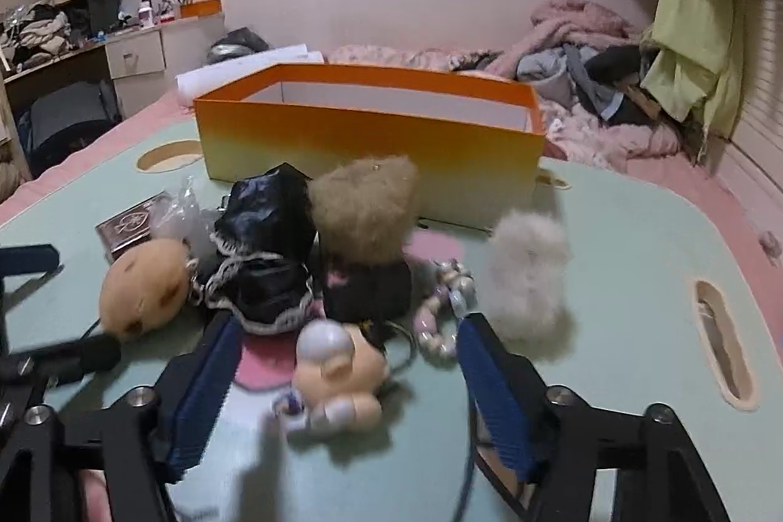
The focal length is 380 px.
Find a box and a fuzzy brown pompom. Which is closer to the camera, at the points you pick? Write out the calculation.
Box: at (471, 134), depth ≈ 19.3 cm
Fuzzy brown pompom: at (364, 206), depth ≈ 14.9 cm
Comparison: 14.9 < 19.3
Answer: fuzzy brown pompom
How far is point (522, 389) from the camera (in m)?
0.074
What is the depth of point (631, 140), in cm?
71.3
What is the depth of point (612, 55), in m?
0.702
